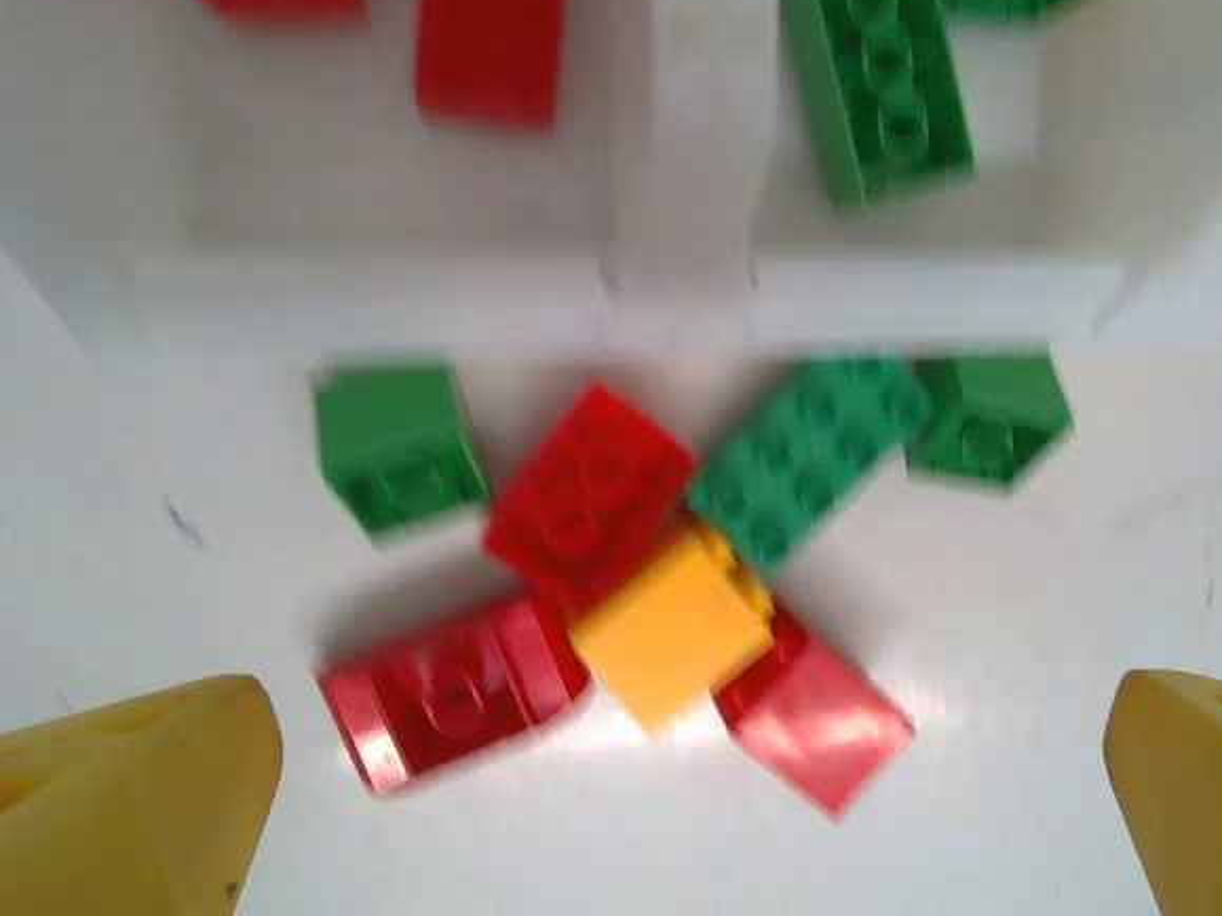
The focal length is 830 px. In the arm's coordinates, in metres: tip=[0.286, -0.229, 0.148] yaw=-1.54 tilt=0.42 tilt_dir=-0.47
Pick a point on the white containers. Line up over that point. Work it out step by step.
White containers: pixel (697, 294)
Going straight down, the gripper lands at: (592, 520)
Gap right in the picture ≈ 0.022 m
Gap up in the picture ≈ 0.052 m
Picture right, in the arm's axes = (cos(yaw), sin(yaw)) = (cos(-1.54), sin(-1.54)) = (0.031, -1.000)
Picture up, in the arm's axes = (-sin(yaw), cos(yaw)) = (1.000, 0.031)
Move = gap right × picture right + gap up × picture up = 0.022 × (0.031, -1.000) + 0.052 × (1.000, 0.031) = (0.053, -0.020) m
New position = tip + move = (0.286, -0.229) + (0.053, -0.020) = (0.339, -0.249) m
Length of the move = √(0.053² + (-0.020)²) = 0.057 m
Already lined up (within 0.02 m)? 0.057 ≥ 0.02, so no
